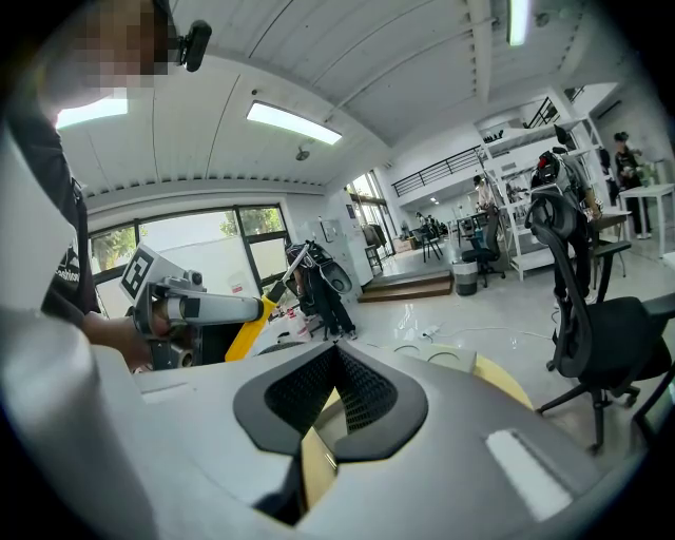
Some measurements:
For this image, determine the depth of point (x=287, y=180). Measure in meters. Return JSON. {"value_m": 3.01}
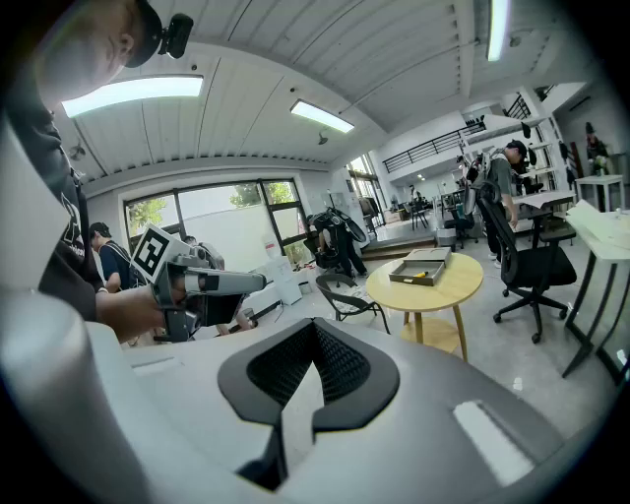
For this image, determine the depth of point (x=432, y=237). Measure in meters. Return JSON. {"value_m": 2.74}
